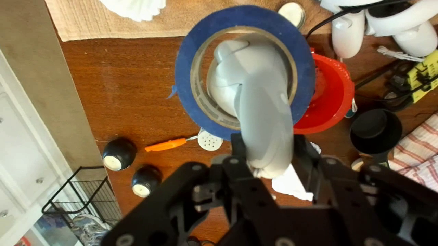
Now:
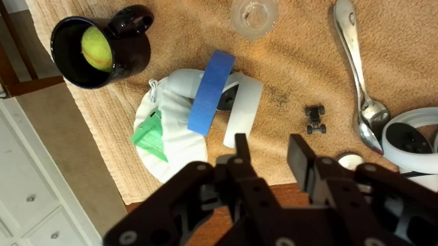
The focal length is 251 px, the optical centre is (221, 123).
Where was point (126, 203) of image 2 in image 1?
[63, 40]
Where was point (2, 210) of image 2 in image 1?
out of view
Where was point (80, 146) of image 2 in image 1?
[28, 29]
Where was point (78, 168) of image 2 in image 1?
[25, 56]
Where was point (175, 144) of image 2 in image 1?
out of view
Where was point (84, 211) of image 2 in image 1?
[32, 104]
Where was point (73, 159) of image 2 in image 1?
[19, 43]
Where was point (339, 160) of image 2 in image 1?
[281, 10]
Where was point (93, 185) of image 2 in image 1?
[43, 77]
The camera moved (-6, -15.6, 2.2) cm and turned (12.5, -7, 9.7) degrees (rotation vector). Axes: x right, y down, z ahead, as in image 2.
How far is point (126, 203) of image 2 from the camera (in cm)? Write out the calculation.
Match in image 1: (63, 40)
Lens distortion: small
Corrected for the turn = (63, 40) rotated by (-12.5, 7, -9.7) degrees = (101, 123)
Shift in y = 123 − 203 = -80 px
Pixels from centre = 123 − 123 = 0 px
Depth = (focal length × move down − pixels from centre × move ahead) ÷ shift = (251 × (-15.6) − 0 × 2.2) ÷ (-80) = (-3915.6 − 0) ÷ (-80) = -3915.6 ÷ (-80) = 48.9 cm
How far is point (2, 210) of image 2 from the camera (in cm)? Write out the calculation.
Match in image 1: out of view, so can't triangulate
Depth by eye ≈ 122.4 cm
